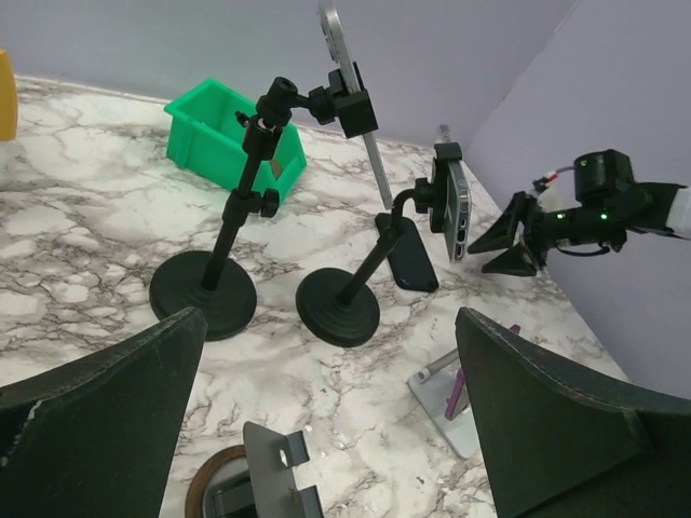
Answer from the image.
pixel (541, 185) z-depth (cm) ... 69.6
lens-to-pixel (620, 50) distance (cm) ... 76.5
3D dist pixel (150, 457) to pixel (295, 22) (cm) ... 68.3
3D distance between pixel (620, 50) and pixel (641, 65) (cm) ... 5.3
pixel (150, 457) z-depth (cm) ... 10.8
pixel (469, 353) observed depth (cm) ... 13.5
